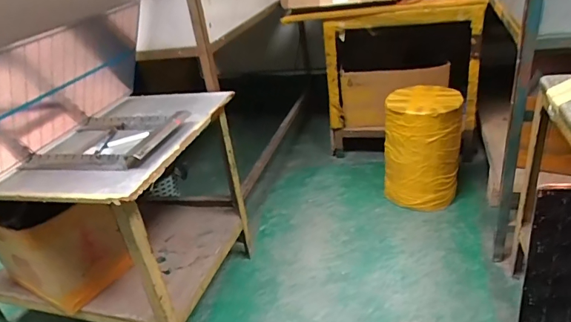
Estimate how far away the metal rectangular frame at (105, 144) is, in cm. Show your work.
Opposite edges: (21, 168), (190, 112)
Physical size ≈ 35.4 cm
Size in pixels = √((190 − 21)² + (168 − 112)²) = 178 px
Focal length ≈ 420 px
Distance = focal length × physical size ÷ size in pixels = 420 × 35.4 ÷ 178 = 83.5 cm
